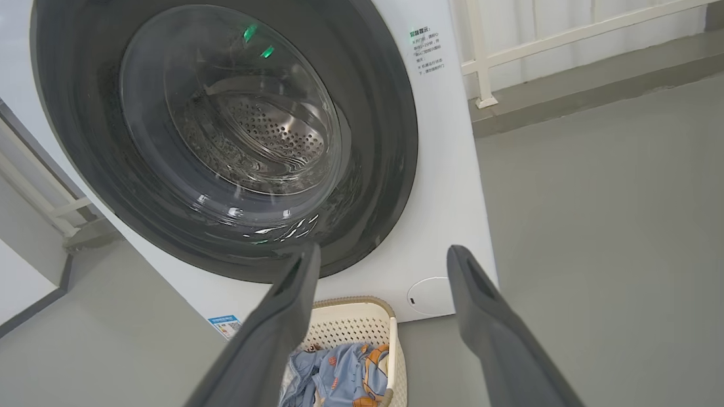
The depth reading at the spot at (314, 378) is 0.566 meters.
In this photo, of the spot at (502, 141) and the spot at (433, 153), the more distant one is the spot at (502, 141).
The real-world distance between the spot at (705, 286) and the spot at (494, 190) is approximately 0.479 meters.
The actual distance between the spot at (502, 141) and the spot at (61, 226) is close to 2.074 meters.
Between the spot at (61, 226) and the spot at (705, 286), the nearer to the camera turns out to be the spot at (705, 286).
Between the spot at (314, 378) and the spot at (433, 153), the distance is 0.429 meters.
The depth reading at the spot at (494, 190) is 0.899 meters.
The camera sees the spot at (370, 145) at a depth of 0.390 meters.
